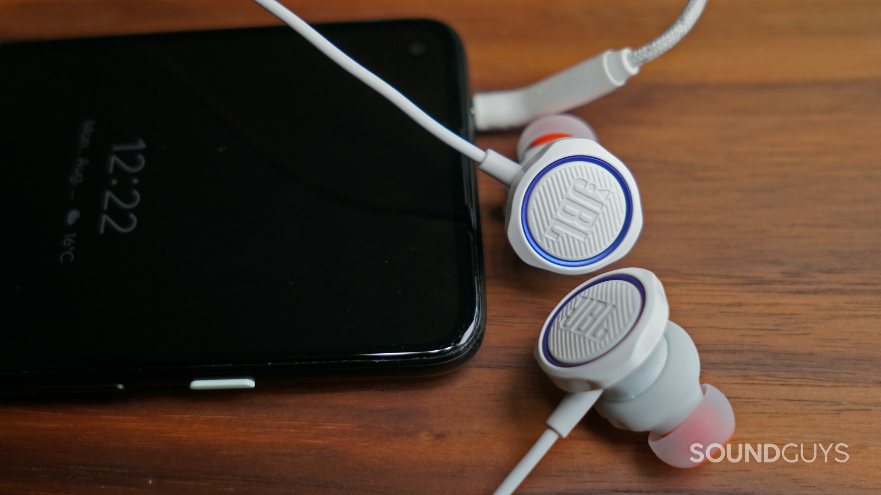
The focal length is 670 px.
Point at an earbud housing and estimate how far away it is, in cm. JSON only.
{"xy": [635, 363], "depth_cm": 9.5}
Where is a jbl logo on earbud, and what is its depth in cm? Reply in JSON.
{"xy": [578, 210], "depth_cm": 11.2}
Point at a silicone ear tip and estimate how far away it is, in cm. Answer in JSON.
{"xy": [697, 431], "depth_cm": 10.5}
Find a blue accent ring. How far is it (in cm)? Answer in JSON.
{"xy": [573, 297], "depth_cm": 10.8}
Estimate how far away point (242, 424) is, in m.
0.118
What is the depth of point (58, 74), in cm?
14.0
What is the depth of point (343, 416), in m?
0.118
